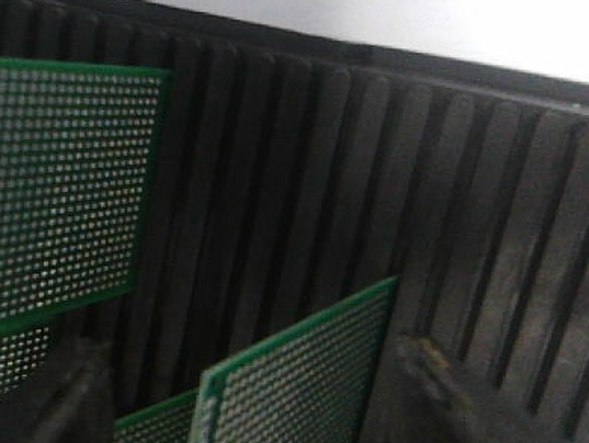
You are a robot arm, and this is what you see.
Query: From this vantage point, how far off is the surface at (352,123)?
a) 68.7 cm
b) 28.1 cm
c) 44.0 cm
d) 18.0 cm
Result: d) 18.0 cm
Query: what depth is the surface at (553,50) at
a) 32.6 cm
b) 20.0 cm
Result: b) 20.0 cm
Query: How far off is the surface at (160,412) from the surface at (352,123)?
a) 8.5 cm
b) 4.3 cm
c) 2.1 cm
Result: a) 8.5 cm
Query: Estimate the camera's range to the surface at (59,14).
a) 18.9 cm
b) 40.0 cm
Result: a) 18.9 cm
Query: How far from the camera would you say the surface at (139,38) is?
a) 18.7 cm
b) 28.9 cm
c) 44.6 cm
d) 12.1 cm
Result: a) 18.7 cm
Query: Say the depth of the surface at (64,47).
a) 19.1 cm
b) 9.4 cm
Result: a) 19.1 cm
